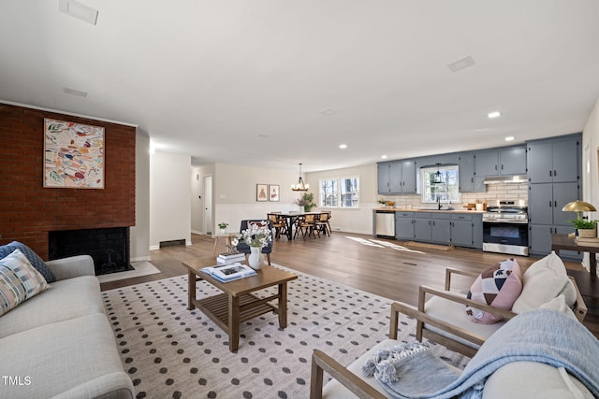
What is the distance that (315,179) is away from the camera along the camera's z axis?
10688 mm

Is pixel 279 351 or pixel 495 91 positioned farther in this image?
pixel 495 91

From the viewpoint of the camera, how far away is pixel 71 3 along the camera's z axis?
1.68 m

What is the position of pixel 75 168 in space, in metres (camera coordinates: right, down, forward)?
(-3.28, -0.45, 3.77)

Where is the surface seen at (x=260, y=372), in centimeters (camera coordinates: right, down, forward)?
(-28, 123, 182)

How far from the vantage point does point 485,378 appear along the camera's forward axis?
2.41 feet

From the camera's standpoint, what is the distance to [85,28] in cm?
192

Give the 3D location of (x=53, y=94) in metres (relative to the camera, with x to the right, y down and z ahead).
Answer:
(-2.99, -1.28, 3.13)

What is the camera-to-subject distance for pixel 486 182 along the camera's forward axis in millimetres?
6266

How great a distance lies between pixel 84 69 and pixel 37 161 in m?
1.91

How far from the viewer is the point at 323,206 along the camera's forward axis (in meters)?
10.5

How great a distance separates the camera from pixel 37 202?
11.5 feet

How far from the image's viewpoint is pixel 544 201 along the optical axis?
17.1 ft

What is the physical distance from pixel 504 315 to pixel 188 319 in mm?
2599

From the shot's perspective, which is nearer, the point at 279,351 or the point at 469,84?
the point at 279,351

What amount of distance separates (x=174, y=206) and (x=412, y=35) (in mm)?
6247

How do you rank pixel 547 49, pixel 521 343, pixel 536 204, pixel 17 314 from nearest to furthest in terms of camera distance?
pixel 521 343
pixel 17 314
pixel 547 49
pixel 536 204

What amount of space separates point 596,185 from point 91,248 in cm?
730

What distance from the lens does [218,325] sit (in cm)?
227

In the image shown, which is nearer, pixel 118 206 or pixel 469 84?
pixel 469 84

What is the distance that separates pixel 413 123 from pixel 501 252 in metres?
3.86

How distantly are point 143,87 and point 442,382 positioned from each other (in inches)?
142

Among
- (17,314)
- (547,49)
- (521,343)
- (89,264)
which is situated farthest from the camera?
(89,264)
